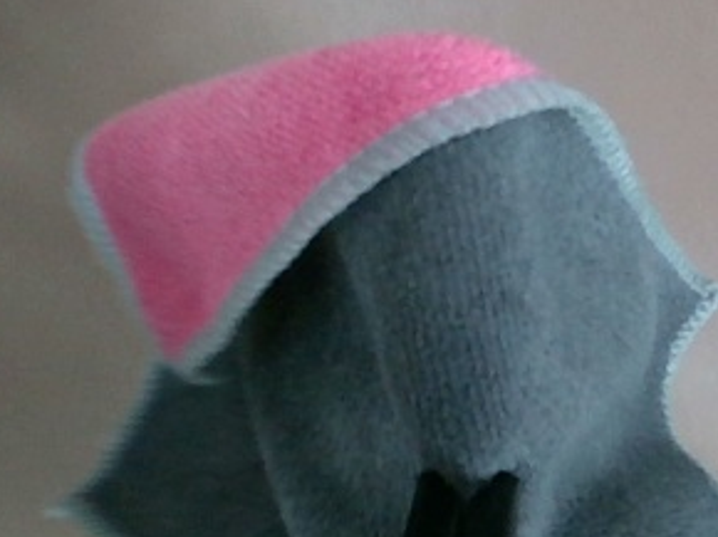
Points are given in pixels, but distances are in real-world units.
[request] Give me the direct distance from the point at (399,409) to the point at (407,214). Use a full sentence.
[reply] In the real scene, the point at (399,409) and the point at (407,214) are separated by 31 mm, point to point.
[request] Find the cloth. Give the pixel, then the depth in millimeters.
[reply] (444,315), 148 mm
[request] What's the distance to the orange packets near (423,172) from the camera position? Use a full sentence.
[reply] I can't find the orange packets in this picture.
